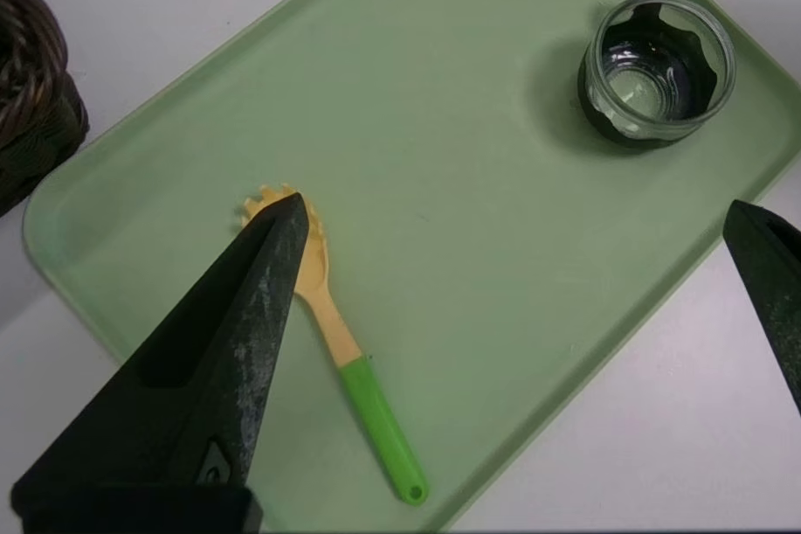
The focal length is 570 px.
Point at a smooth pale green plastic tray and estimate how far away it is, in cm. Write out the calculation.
Pixel: (454, 19)
Edges: (269, 11), (593, 377)
Size in pixels = sqrt((593 - 269)^2 + (377 - 11)^2) = 489 px
Real size ≈ 27.3 cm
Distance = focal length * real size / size in pixels = 570 * 27.3 / 489 = 31.8 cm
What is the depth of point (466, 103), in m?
0.328
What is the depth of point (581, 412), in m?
0.299
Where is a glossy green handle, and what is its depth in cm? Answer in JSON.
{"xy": [350, 359], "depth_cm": 28.0}
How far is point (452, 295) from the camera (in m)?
0.304
